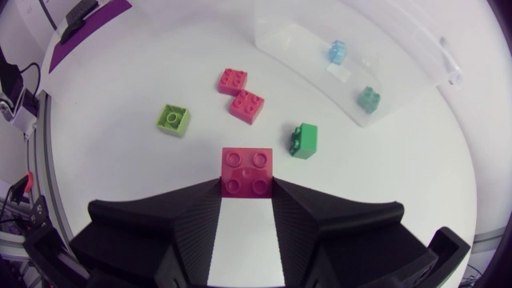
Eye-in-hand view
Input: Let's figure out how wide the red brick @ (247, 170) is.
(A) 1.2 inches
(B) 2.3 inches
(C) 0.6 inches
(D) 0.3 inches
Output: A
